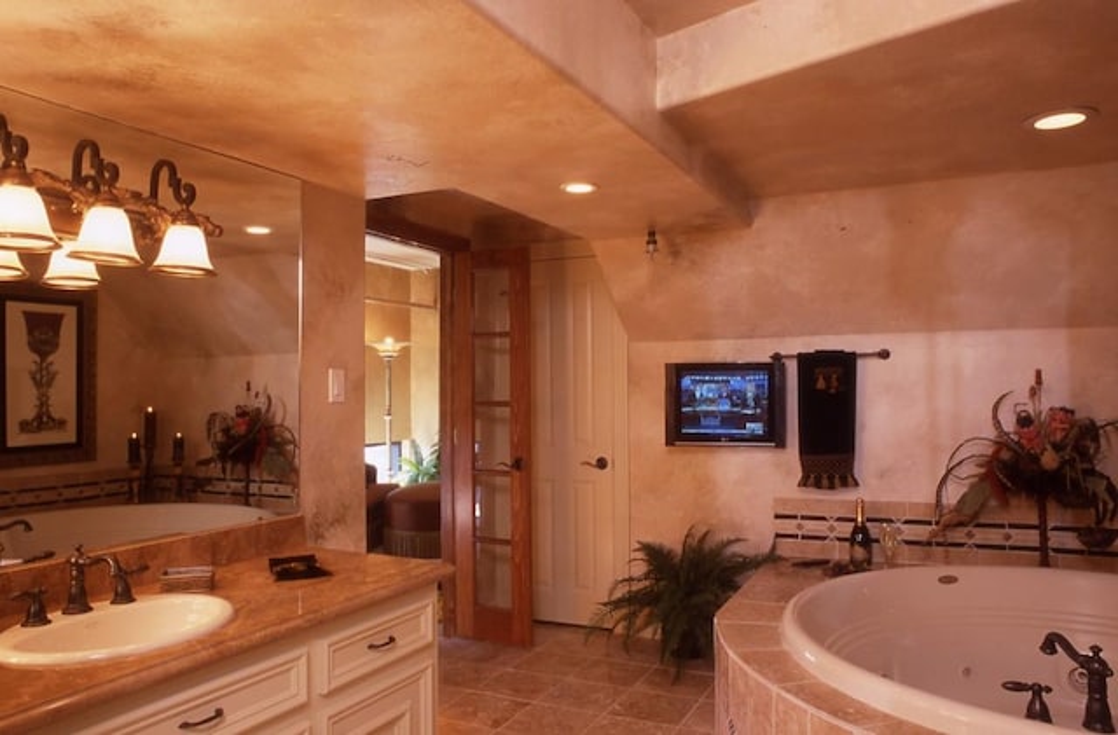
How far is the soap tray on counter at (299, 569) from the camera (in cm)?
214.1
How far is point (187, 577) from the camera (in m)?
1.940
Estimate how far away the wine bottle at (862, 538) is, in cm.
326.6
